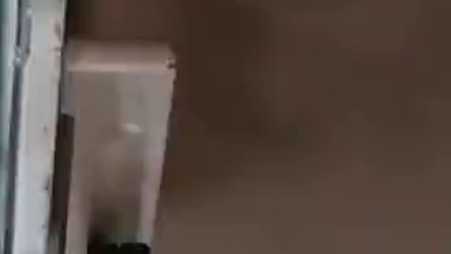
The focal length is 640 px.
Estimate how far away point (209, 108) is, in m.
0.271
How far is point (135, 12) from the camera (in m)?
0.279
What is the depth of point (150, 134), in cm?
15.3
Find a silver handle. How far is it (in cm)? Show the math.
Position in the image: (119, 129)
Opposite edges: (70, 173), (159, 173)
Span in the image = 159 - 70 = 89 px
Real span: about 2.2 cm
Depth = focal length * real span / span in the image = 640 * 2.2 / 89 = 15.8 cm
